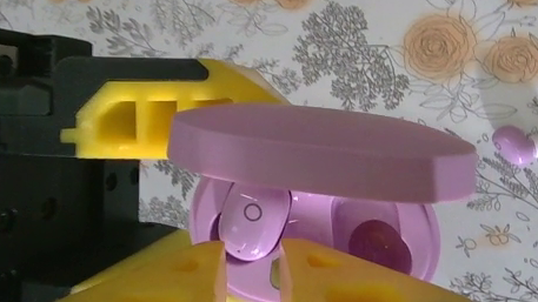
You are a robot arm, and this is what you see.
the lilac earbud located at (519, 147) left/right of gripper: Right
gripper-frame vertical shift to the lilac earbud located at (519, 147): Down 5.6 cm
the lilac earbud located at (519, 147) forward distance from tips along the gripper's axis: 13.0 cm
